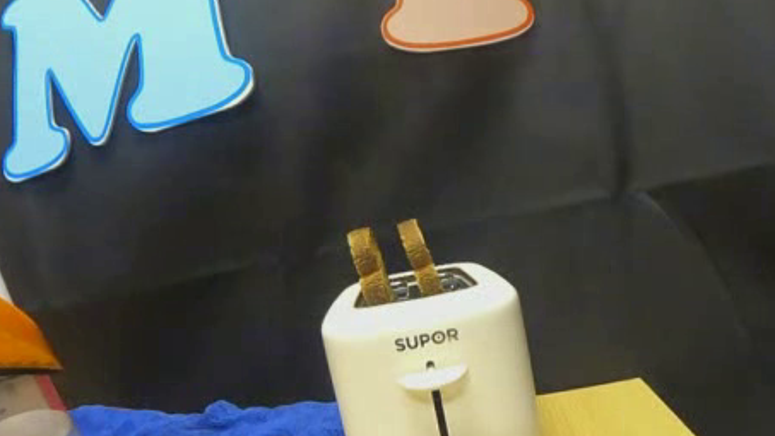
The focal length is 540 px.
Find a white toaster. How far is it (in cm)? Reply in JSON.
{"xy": [426, 351], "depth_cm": 29.2}
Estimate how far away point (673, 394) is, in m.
0.48
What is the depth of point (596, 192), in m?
0.49
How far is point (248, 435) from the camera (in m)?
0.46
